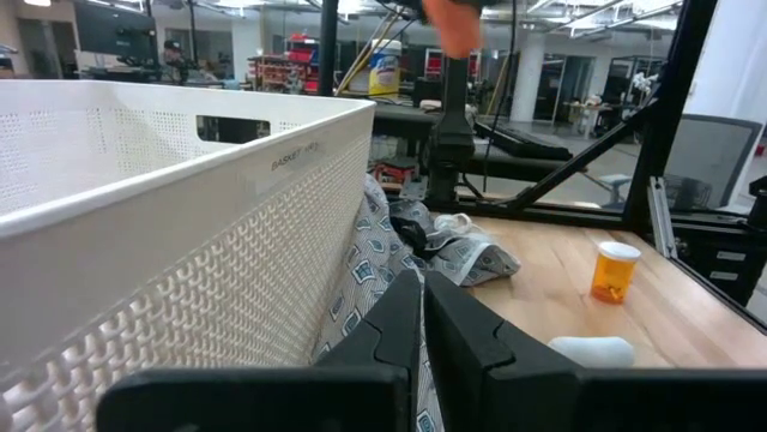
max dimension of the bottle @ 615,270: 78 millimetres
the bottle @ 615,270 → the cylinder @ 595,352 length: 167 millimetres
